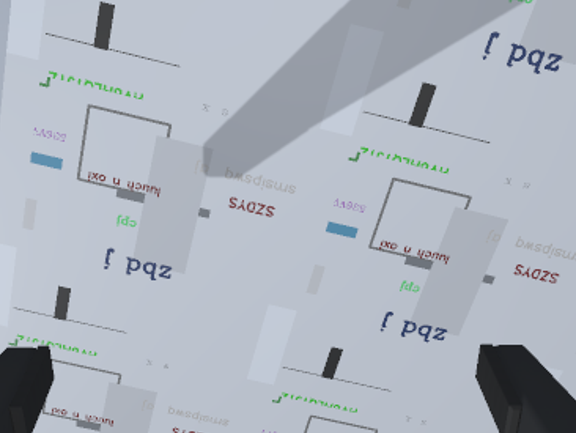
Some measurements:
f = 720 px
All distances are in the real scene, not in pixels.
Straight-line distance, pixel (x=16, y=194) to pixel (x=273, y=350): 66 mm.
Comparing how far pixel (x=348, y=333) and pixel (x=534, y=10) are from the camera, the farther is pixel (x=348, y=333).
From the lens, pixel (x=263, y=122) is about 142 mm away.
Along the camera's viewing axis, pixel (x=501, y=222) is 152 mm out.
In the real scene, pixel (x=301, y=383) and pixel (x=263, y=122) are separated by 64 mm, point to point.
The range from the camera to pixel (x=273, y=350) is 164 mm.
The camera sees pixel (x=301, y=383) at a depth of 168 mm.
